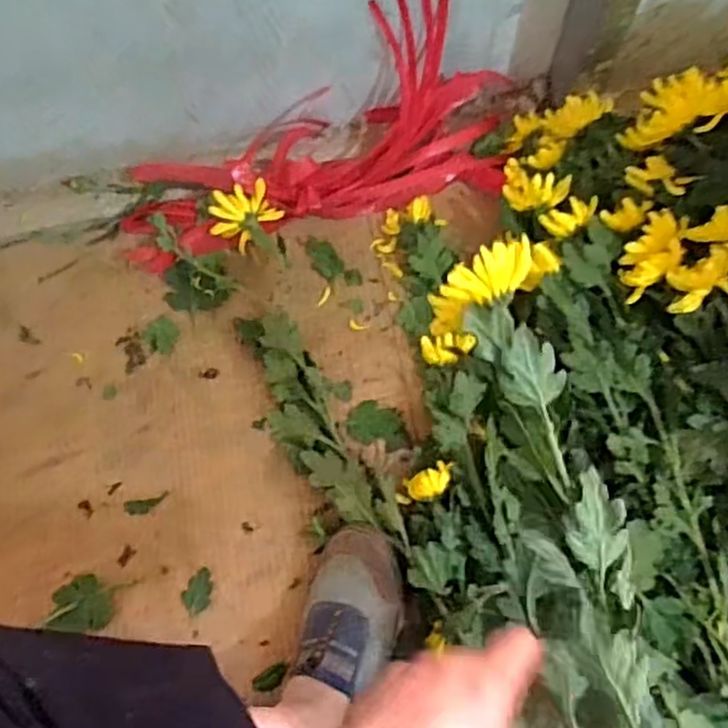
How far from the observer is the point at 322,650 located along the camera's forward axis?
0.575 metres

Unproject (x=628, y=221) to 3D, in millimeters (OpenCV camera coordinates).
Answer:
(257, -138, 679)

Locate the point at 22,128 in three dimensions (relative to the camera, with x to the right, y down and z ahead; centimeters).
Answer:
(-36.1, -24.9, 72.2)

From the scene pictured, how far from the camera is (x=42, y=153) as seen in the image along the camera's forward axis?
2.474ft

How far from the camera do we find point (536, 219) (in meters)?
0.710

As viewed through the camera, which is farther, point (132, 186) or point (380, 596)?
point (132, 186)

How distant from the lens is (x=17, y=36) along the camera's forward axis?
24.05 inches

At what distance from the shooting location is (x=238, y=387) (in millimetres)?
721

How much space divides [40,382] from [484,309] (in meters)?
0.507

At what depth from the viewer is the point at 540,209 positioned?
2.377 feet

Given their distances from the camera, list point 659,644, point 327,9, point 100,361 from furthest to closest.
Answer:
1. point 100,361
2. point 327,9
3. point 659,644

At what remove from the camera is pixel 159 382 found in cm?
72.3

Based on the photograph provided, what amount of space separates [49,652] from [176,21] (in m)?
0.538

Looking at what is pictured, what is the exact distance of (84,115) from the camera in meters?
0.718

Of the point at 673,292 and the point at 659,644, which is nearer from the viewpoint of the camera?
the point at 659,644

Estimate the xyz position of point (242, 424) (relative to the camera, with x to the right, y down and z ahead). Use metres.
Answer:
(-0.124, 0.061, 0.709)

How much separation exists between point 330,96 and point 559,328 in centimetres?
35.3

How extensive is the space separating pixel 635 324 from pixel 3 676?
57.0 cm

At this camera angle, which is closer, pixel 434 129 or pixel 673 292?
pixel 673 292

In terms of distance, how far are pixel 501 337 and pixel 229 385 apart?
364mm

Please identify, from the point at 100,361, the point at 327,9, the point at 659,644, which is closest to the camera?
the point at 659,644

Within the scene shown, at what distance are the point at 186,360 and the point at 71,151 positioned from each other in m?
0.270

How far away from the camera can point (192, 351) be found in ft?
2.408
